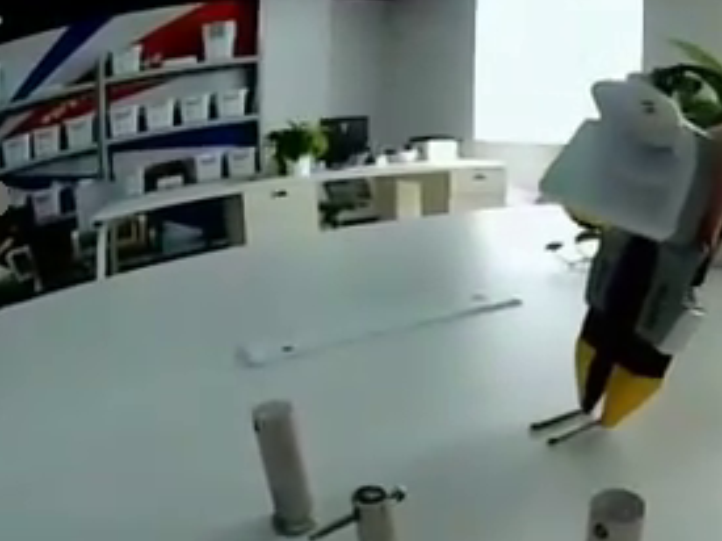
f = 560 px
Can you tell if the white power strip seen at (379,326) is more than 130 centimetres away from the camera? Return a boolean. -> false
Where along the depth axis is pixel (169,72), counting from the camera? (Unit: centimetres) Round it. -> It's about 483 centimetres away.
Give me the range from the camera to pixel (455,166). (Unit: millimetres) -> The depth is 3398 millimetres.
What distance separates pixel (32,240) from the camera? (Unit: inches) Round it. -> Roughly 152 inches from the viewpoint.
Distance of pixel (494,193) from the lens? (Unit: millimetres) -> 3486 millimetres from the camera.
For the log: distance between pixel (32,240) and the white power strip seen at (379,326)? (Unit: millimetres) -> Close to 4271 millimetres.
